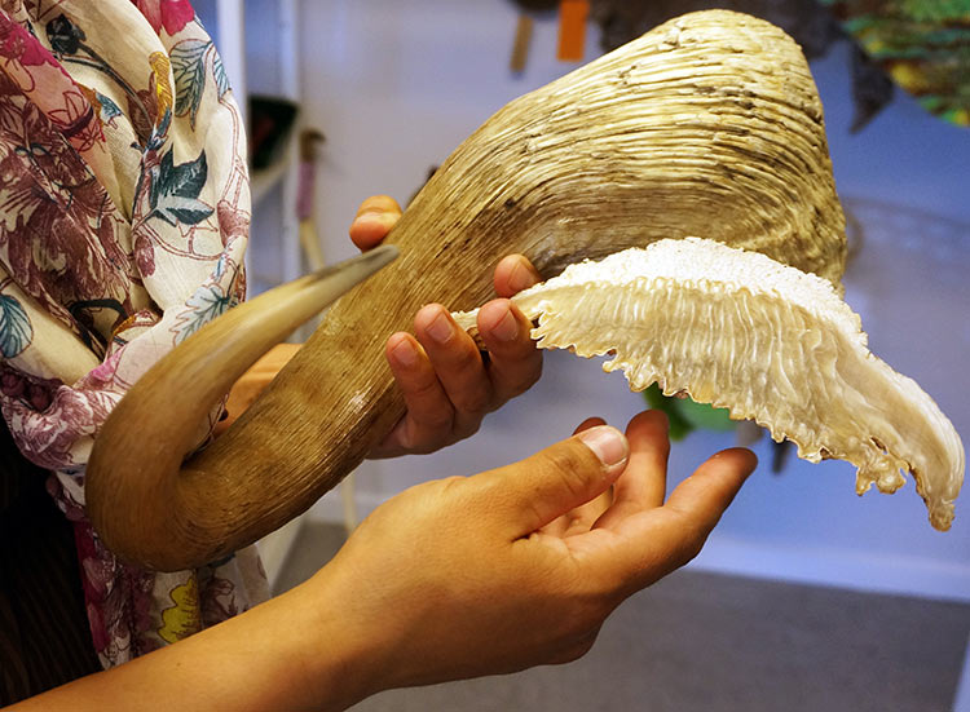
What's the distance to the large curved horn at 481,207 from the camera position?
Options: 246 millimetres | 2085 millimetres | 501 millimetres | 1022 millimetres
501 millimetres
